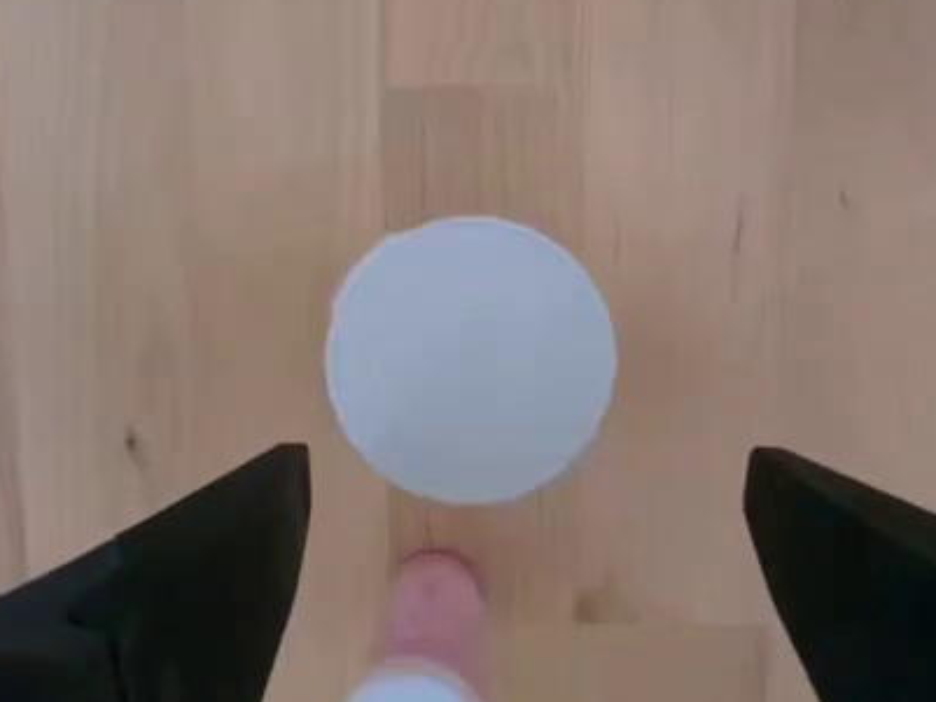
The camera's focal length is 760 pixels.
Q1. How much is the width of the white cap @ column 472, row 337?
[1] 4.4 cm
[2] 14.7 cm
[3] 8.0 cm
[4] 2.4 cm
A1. [1] 4.4 cm

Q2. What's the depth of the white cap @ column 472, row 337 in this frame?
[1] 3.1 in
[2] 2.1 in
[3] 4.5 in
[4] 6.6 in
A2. [3] 4.5 in

